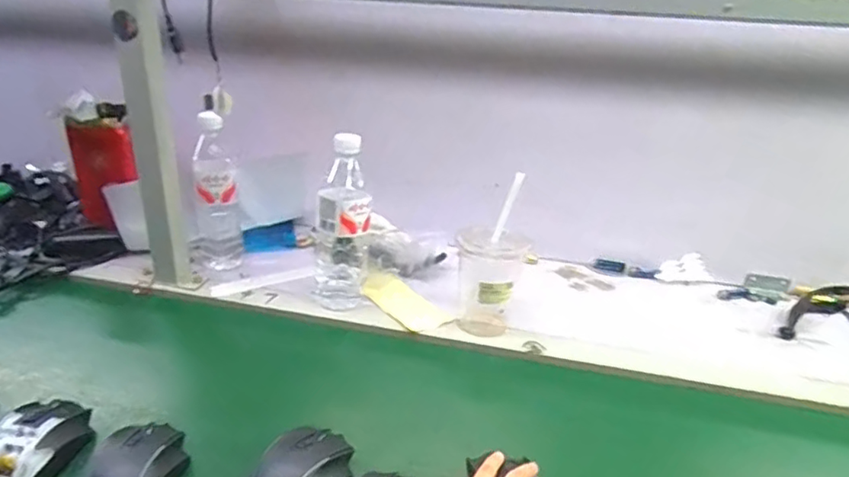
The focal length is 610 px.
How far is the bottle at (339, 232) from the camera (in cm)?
79.8
